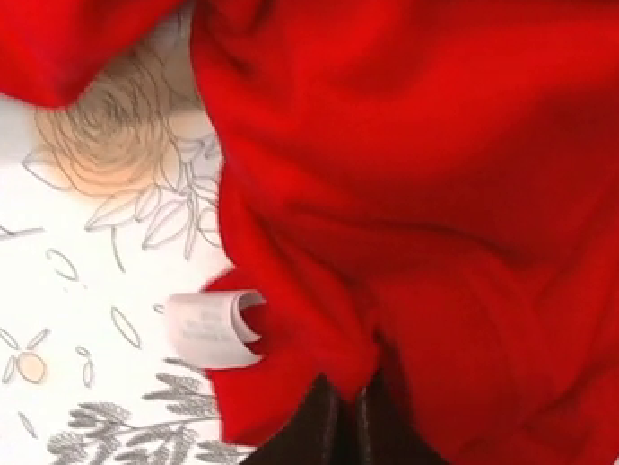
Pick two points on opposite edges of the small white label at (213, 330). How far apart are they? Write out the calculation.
Physical size ≈ 1.9 cm
Edges: (213, 293), (213, 368)
Apparent size = 368 - 293 = 75 px
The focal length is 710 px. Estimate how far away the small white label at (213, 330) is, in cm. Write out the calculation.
Depth = focal length · physical size / apparent size = 710 · 1.9 / 75 = 18.0 cm
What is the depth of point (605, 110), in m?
0.132
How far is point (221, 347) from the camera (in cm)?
17.1
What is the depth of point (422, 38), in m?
0.135
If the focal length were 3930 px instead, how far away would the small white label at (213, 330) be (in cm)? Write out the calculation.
Depth = focal length · physical size / apparent size = 3930 · 1.9 / 75 = 99.6 cm
